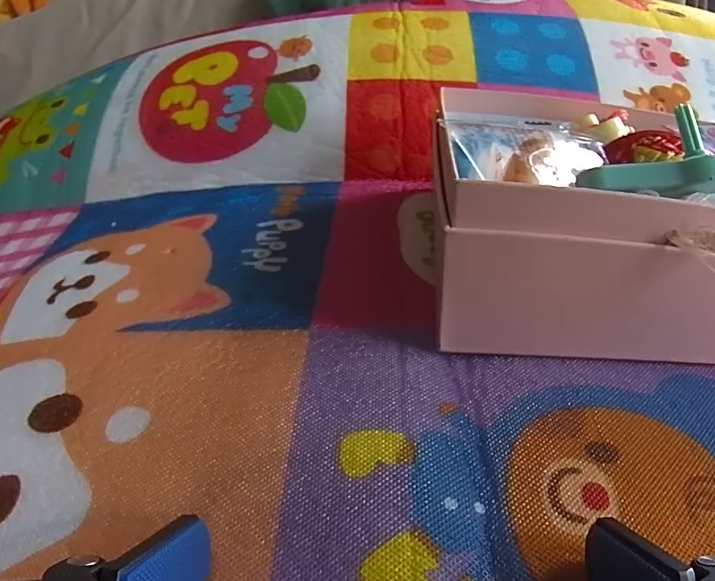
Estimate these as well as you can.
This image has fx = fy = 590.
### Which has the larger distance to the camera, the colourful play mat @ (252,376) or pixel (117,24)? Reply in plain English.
It would be pixel (117,24).

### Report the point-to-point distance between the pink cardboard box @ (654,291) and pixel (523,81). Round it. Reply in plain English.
Around 29 centimetres.

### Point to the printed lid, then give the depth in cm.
I can't answer that: there isn't a printed lid in the photo.

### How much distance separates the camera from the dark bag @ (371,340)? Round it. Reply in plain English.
The camera can't see the dark bag from here.

